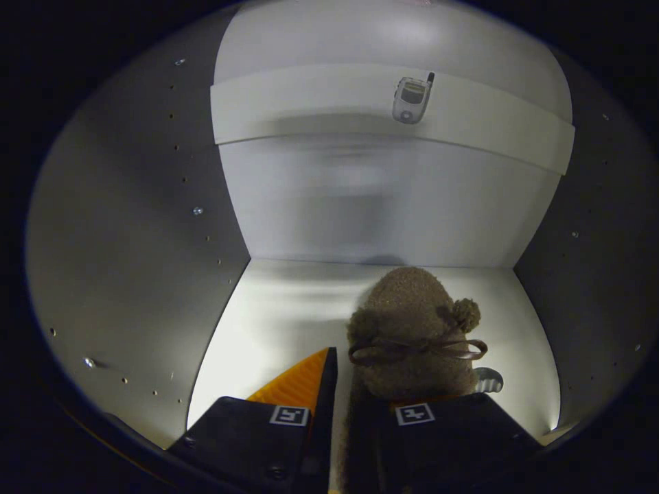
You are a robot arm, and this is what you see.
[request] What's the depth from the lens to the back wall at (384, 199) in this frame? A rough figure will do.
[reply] 0.19 m
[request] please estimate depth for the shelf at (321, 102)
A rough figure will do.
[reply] 0.14 m
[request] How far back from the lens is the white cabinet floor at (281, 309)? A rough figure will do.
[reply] 0.20 m
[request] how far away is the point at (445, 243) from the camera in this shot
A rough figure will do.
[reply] 0.22 m
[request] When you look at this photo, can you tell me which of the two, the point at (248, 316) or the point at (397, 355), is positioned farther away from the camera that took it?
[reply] the point at (248, 316)
